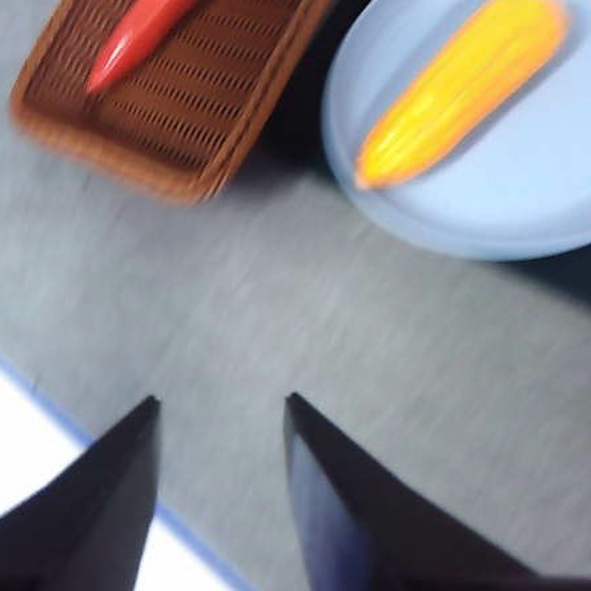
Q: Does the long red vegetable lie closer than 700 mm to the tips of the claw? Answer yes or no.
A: yes
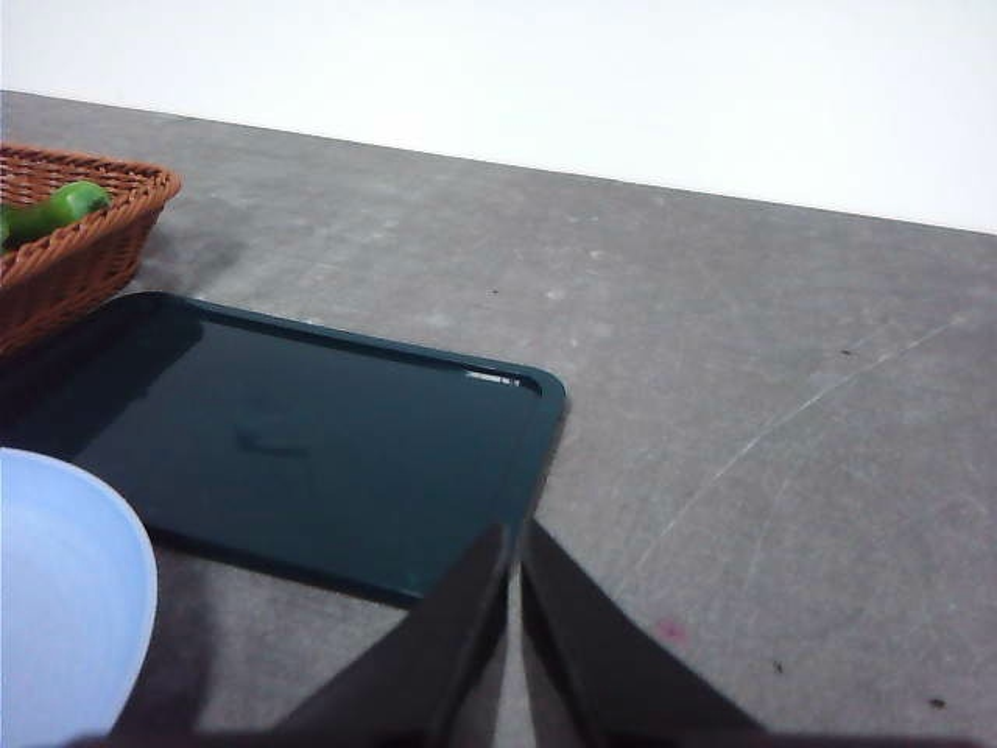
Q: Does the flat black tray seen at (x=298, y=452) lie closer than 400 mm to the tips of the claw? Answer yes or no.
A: yes
